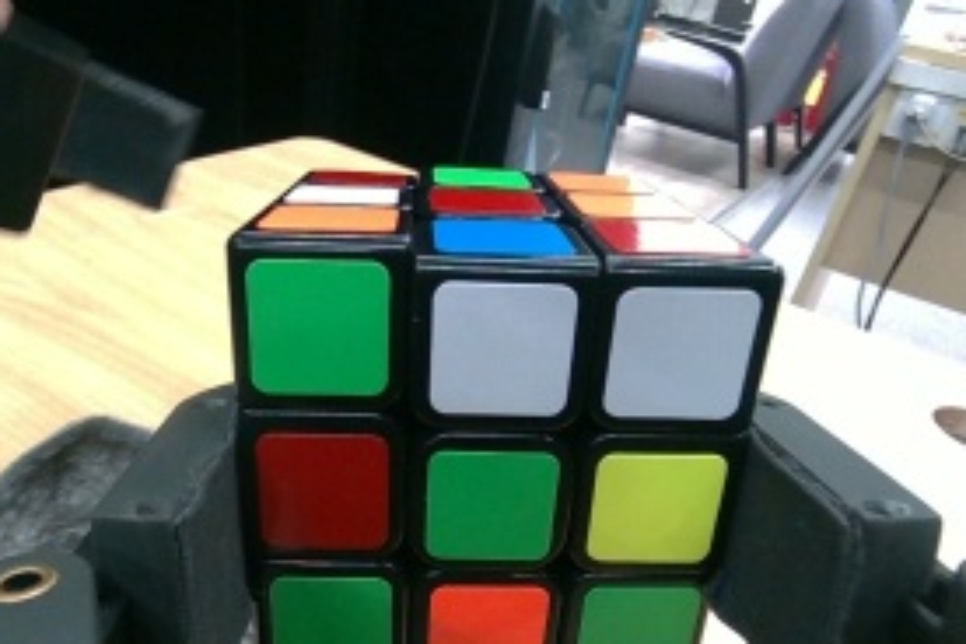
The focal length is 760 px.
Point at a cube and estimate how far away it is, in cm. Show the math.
Position in the image: (498, 442)
Edges: (236, 425), (750, 425)
Span in pixels = 750 - 236 = 514 px
Physical span ~ 5.6 cm
Distance from the camera = focal length * physical span / span in pixels = 760 * 5.6 / 514 = 8.3 cm
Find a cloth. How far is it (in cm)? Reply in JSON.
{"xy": [29, 495], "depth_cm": 24.0}
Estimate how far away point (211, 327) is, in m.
0.39
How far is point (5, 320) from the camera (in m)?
0.37
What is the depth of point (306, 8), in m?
1.29
